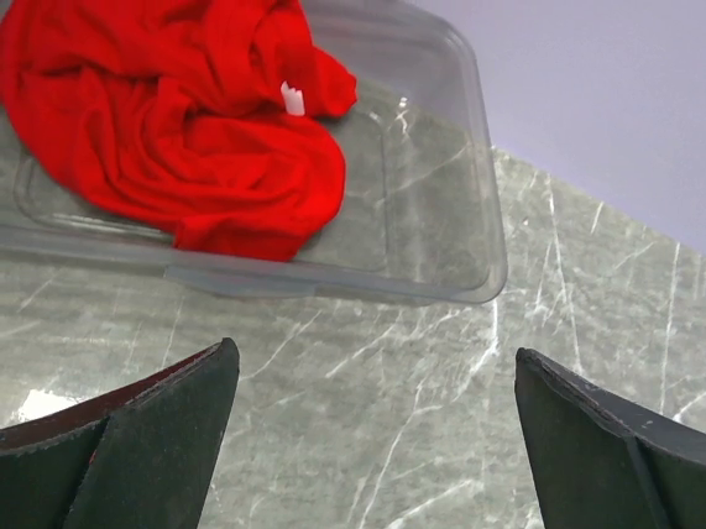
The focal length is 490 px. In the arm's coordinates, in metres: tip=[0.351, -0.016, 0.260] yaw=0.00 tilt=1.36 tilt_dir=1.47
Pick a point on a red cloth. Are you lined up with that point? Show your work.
Red cloth: pixel (144, 101)
Spot straight below the gripper: (236, 456)
Gap right in the picture ≈ -0.117 m
Gap up in the picture ≈ 0.243 m
Picture right, in the arm's axes = (cos(yaw), sin(yaw)) = (cos(0.00), sin(0.00)) = (1.000, 0.000)
Picture up, in the arm's axes = (-sin(yaw), cos(yaw)) = (0.000, 1.000)
Move = gap right × picture right + gap up × picture up = -0.117 × (1.000, 0.000) + 0.243 × (0.000, 1.000) = (-0.117, 0.243) m
Target = tip + move = (0.351, -0.016) + (-0.117, 0.243) = (0.234, 0.227) m
Distance to move = √((-0.117)² + 0.243²) = 0.270 m
Lined up (within 0.02 m)? 0.270 ≥ 0.02, so no
